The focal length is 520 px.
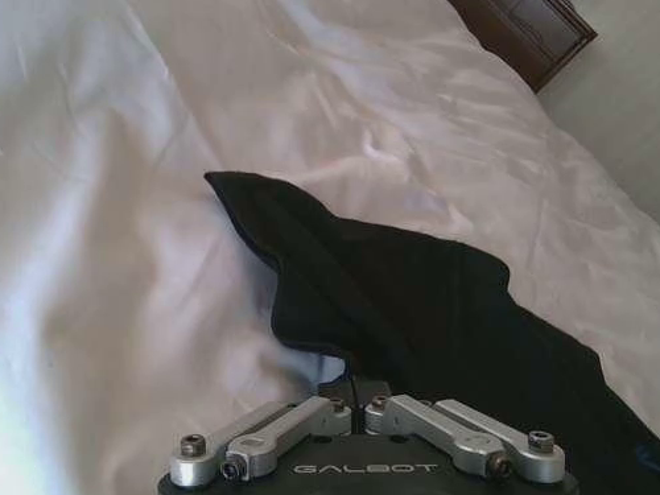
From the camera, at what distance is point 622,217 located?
1080 mm

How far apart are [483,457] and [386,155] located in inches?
15.20

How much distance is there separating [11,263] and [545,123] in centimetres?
126.4

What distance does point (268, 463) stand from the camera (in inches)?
4.78

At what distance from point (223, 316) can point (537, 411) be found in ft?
0.80

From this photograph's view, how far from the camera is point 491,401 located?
13.52 inches

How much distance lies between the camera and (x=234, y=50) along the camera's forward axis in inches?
15.36

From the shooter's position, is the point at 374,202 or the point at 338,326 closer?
the point at 338,326

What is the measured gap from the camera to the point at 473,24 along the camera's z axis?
9.181 feet

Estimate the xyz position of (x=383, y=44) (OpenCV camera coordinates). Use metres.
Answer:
(0.076, -0.292, 0.763)

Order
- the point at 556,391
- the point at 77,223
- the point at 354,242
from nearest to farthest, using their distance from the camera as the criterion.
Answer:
the point at 77,223 → the point at 354,242 → the point at 556,391

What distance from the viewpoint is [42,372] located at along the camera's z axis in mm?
165

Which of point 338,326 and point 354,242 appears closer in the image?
point 338,326

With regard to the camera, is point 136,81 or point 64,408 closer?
point 64,408

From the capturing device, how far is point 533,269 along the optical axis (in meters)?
0.53

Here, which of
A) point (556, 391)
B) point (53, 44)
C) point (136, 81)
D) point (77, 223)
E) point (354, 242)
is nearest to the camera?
point (77, 223)

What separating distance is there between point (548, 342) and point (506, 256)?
0.380 feet

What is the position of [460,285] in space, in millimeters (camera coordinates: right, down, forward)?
(94, 28, 380)

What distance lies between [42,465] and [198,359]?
0.07 m

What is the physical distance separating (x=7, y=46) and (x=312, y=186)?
0.18 meters

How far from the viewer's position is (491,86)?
1.06 metres

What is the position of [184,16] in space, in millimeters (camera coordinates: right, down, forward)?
(-97, -153, 349)

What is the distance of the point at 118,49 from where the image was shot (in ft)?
0.94
